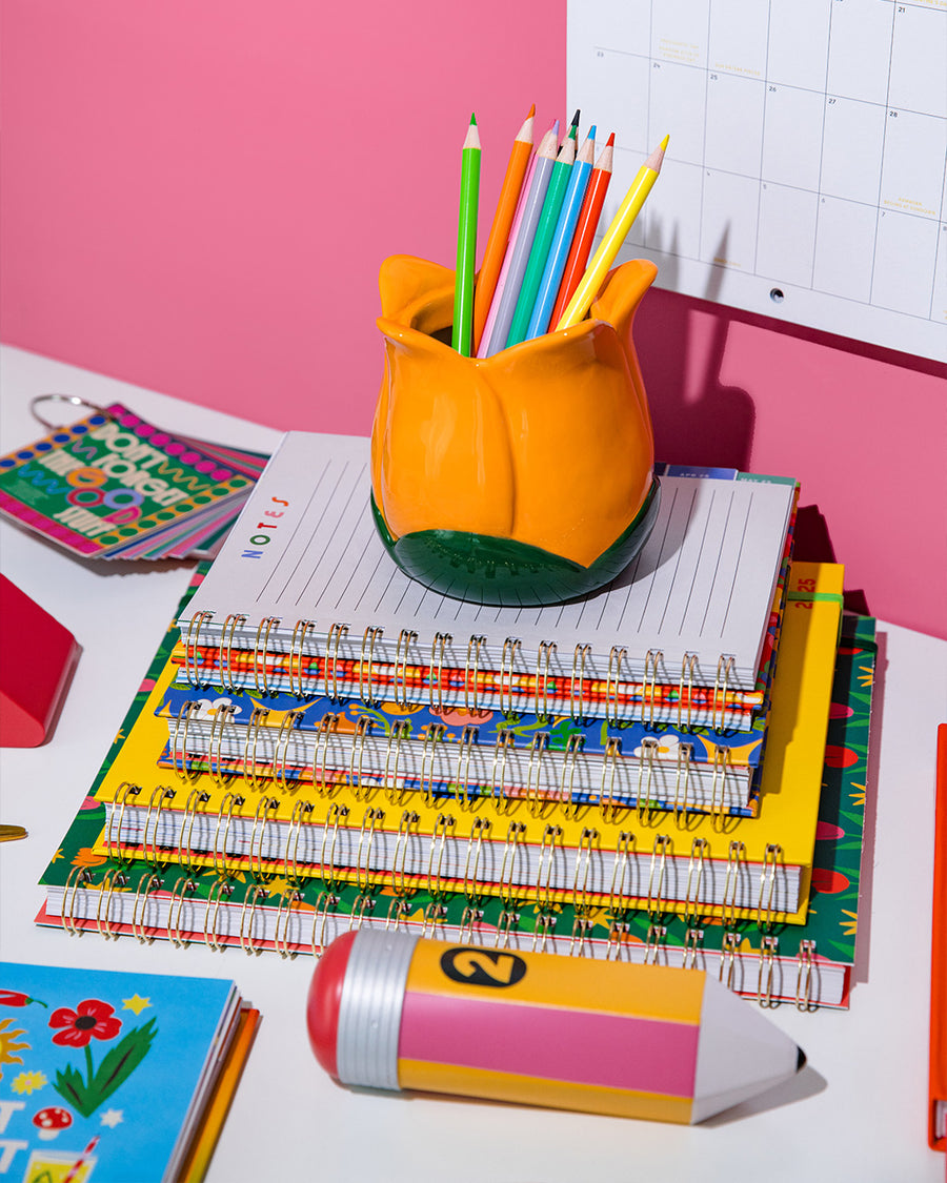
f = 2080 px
what is the distance from camera to the surface at (900, 510) minus the distance to the ceramic flower vase pot at (511, 447)
Roughly is fine. 0.14 m
What distance separates the lined notepad at (369, 593) from the camera? Roughly is fine. 0.78 m
Given 2 m, is the blue colored pencil at (561, 238) nearer the camera than that? Write 1 for yes and 0 for no. 1
Tell me how far into the scene the yellow notebook at (510, 830) sits, measured from the camera. Roughly is fine. 0.74 m
Please estimate how far the blue colored pencil at (561, 238) lies from the ceramic flower vase pot at (511, 447). Roughly is fine. 0.09 m
